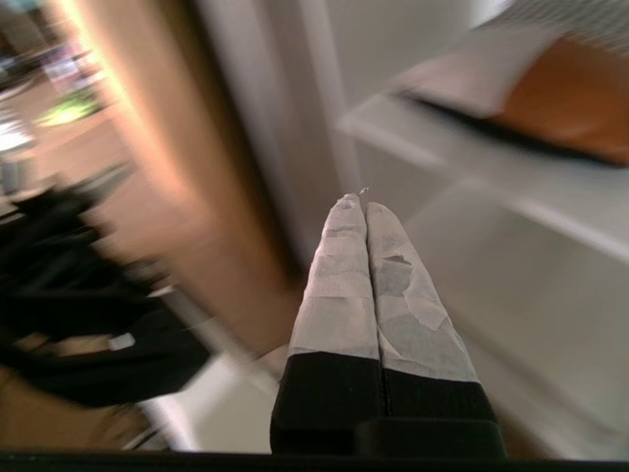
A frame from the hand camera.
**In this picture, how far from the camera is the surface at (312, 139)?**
about 901 mm

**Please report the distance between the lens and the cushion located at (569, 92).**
about 668 mm

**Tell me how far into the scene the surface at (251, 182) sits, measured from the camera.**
about 1051 mm

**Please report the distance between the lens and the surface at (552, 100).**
about 672 mm

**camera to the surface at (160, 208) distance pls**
about 1753 mm

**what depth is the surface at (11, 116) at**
about 2725 mm

